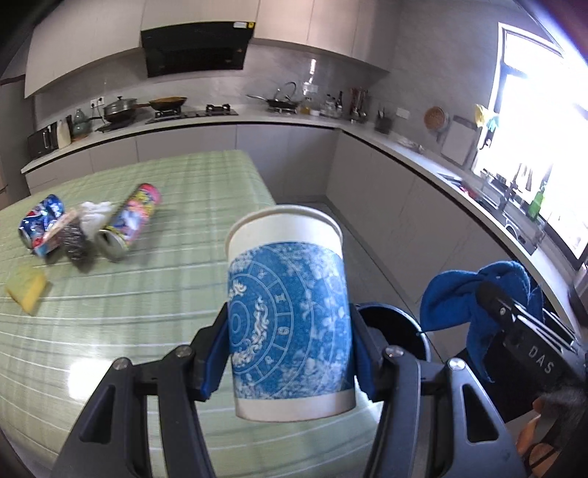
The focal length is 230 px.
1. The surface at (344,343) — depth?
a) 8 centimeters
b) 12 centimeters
a
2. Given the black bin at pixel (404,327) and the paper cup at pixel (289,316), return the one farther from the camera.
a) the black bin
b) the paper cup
a
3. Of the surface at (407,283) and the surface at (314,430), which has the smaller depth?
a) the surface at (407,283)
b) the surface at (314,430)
b
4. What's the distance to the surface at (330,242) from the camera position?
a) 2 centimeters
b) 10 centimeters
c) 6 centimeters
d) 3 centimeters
b
